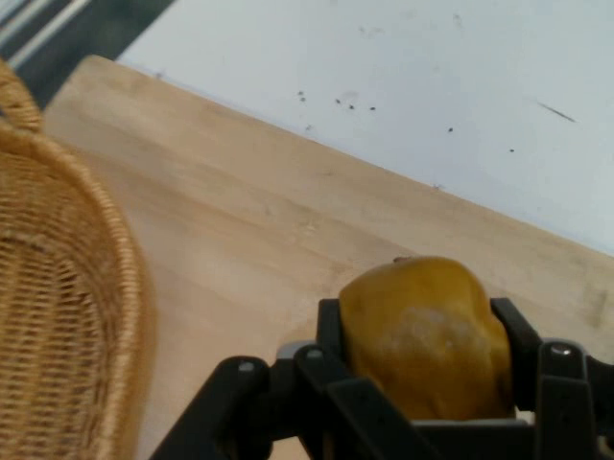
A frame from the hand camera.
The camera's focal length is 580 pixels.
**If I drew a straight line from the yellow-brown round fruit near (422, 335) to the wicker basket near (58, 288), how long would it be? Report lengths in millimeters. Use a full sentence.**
Between the yellow-brown round fruit near (422, 335) and the wicker basket near (58, 288), the distance is 268 mm.

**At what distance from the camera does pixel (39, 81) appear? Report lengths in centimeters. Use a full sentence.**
Pixel (39, 81) has a depth from the camera of 46.1 cm.

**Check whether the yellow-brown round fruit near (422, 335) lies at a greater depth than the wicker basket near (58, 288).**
No

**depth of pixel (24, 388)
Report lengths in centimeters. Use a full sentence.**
The z-distance from the camera to pixel (24, 388) is 32.4 cm.

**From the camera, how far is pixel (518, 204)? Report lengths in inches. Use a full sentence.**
Pixel (518, 204) has a depth from the camera of 14.8 in.

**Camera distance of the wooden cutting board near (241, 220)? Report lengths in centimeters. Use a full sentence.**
In this image, the depth of the wooden cutting board near (241, 220) is roughly 37.0 cm.

